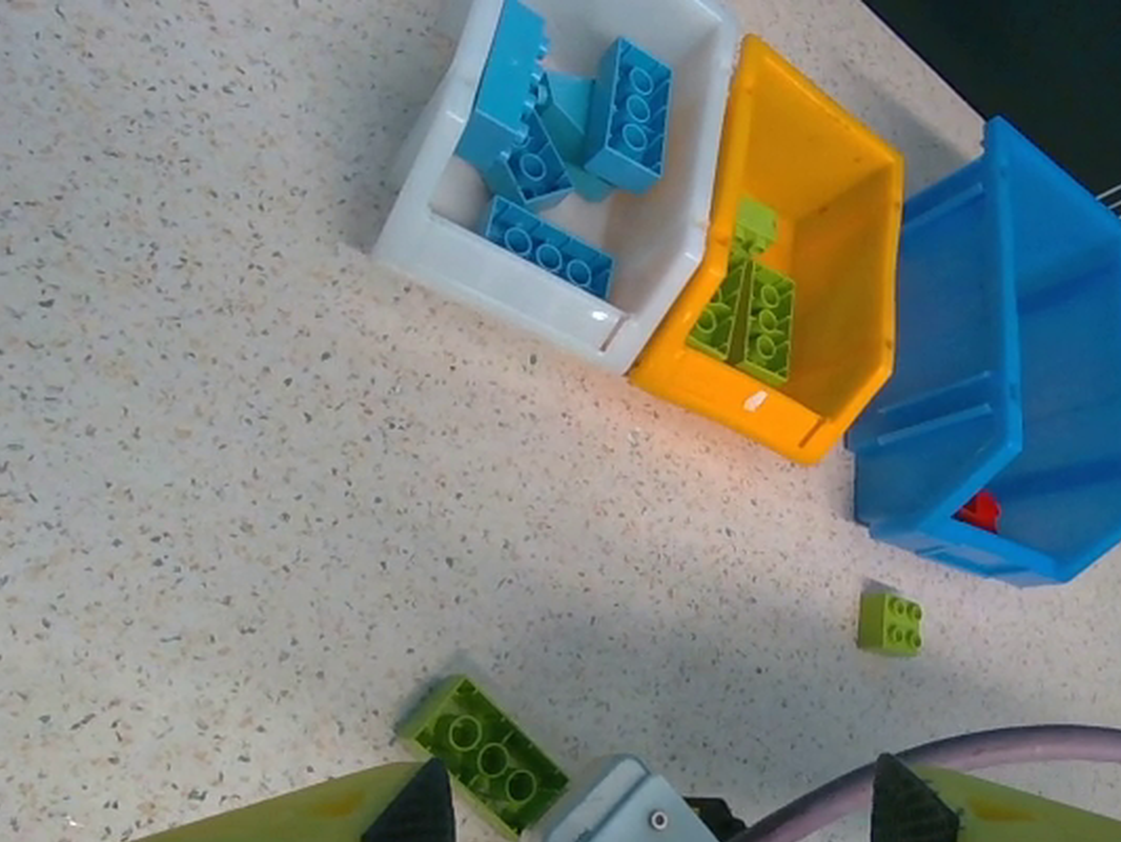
In a mirror-image copy of the picture, is the light blue lego at (632, 95) farther left than the green brick at (888, 619)?
no
Is it false that the green brick at (888, 619) sits left of the photo's centre?
yes
If this photo were rotated 180 degrees, would the blue bin at (1010, 398) end up left of centre?
yes
If the camera pans steadily, which direction, left or right, makes the blue bin at (1010, 398) drop out of view soonest?
left
